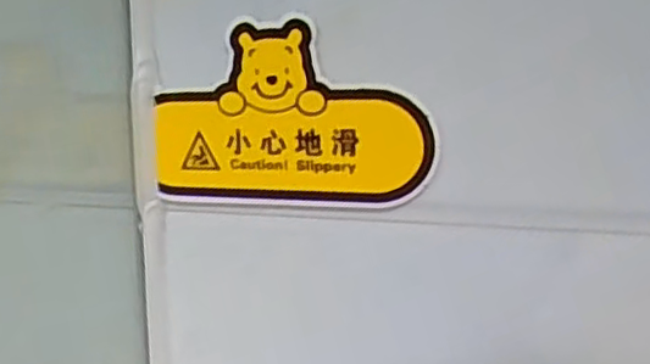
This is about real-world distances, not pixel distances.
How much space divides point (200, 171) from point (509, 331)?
0.123 metres

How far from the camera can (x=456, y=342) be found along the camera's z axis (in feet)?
0.968

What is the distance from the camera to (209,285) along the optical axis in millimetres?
318

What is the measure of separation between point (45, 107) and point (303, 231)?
4.49 inches

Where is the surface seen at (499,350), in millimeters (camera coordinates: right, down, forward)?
(60, 58, 290)

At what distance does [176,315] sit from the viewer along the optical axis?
1.052ft

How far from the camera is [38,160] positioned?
1.073 ft

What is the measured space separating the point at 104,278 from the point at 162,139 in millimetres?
61

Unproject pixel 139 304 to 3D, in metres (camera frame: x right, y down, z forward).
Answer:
(-0.071, 0.048, 0.314)

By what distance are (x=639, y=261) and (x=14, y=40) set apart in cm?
24.7

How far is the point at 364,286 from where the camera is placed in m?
0.306

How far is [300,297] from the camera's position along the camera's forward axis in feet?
1.027

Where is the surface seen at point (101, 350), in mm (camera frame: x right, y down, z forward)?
(-89, 68, 325)

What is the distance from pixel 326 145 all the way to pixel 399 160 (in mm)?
26

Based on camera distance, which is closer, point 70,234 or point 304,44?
point 304,44

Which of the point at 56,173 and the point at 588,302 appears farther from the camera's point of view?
the point at 56,173

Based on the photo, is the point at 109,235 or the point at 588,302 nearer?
the point at 588,302

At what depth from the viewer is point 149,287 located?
318 millimetres

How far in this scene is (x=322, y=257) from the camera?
0.309 meters

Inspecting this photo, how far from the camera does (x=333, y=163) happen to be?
0.287m

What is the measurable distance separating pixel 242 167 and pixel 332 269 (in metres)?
0.051
